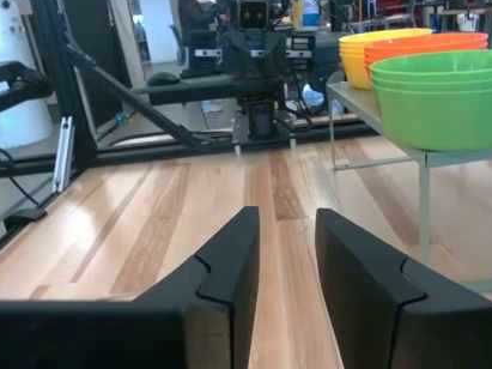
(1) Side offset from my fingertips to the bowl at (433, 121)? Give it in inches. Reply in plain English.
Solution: Should be 4.5 inches to the right.
